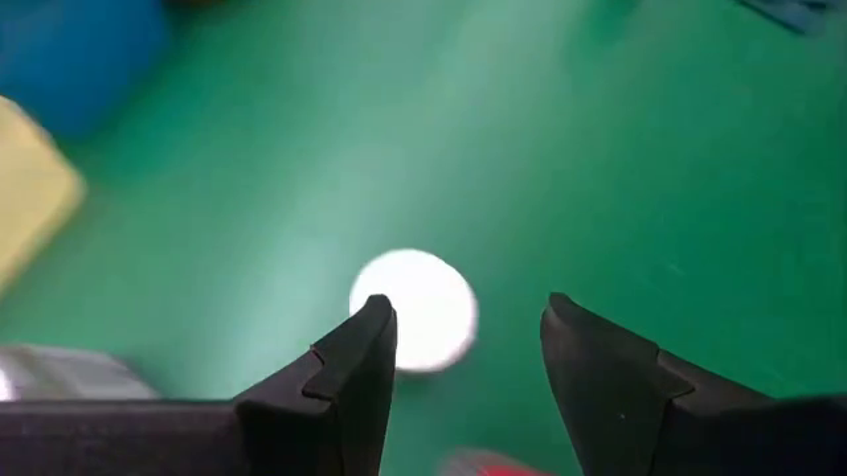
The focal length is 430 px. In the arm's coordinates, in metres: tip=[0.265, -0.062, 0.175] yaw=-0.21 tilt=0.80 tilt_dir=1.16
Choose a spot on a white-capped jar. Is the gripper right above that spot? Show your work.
White-capped jar: at (413, 311)
Spot straight below the gripper: (422, 358)
Gap right in the image ≈ -0.004 m
Gap up in the image ≈ 0.019 m
Image right, in the arm's axes = (cos(yaw), sin(yaw)) = (cos(-0.21), sin(-0.21)) = (0.978, -0.208)
Image up, in the arm's axes = (-sin(yaw), cos(yaw)) = (0.208, 0.978)
Move = gap right * image right + gap up * image up = -0.004 * (0.978, -0.208) + 0.019 * (0.208, 0.978) = (0.000, 0.019) m
New position = tip + move = (0.265, -0.062) + (0.000, 0.019) = (0.265, -0.043) m
Length of the move = sqrt(0.000^2 + 0.019^2) = 0.019 m
Lined up (within 0.02 m)? 0.019 < 0.02, so yes
